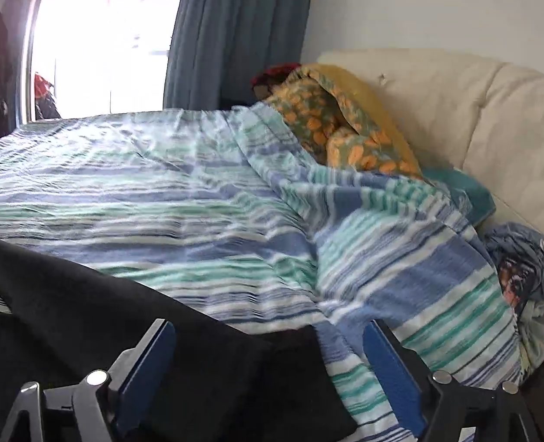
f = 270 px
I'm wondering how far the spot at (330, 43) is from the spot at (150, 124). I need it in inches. 58.0 in
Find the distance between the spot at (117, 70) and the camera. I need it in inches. 82.7 in
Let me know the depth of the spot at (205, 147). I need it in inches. 36.0 in
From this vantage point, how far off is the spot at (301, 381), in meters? 0.217 m
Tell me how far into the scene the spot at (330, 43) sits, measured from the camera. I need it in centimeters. 171.7 cm
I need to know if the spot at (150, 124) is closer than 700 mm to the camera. No
